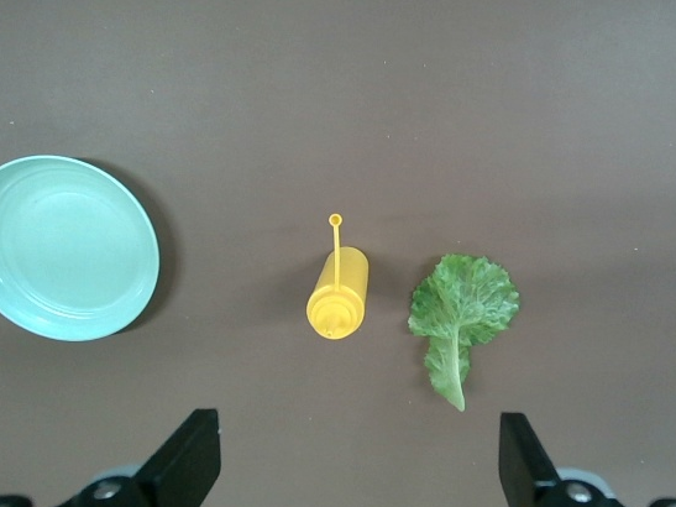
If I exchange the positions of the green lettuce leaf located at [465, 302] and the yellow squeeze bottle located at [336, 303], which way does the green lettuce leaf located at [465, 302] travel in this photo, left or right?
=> left
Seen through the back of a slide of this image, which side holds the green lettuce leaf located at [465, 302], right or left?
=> left
